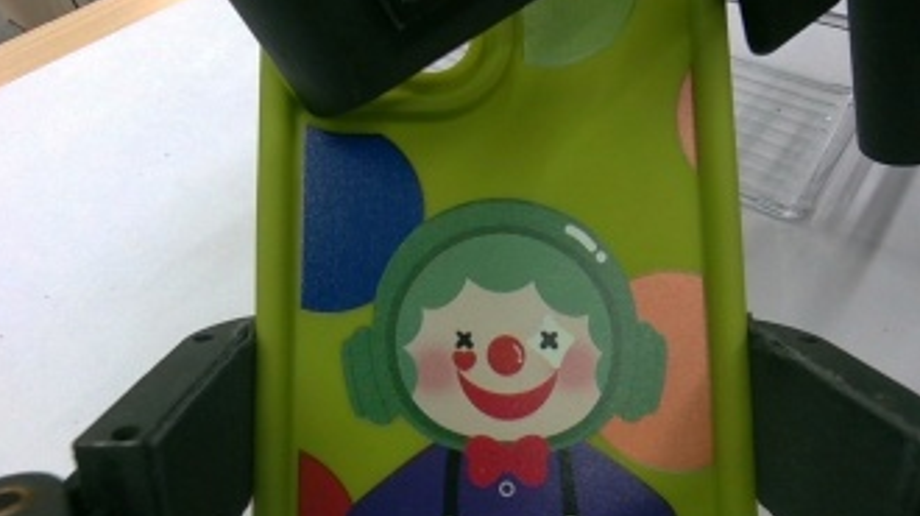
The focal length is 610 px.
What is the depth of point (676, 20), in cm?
9.2
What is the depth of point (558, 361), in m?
0.087
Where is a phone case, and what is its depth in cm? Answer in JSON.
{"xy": [506, 469], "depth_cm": 8.6}
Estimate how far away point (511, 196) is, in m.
0.089
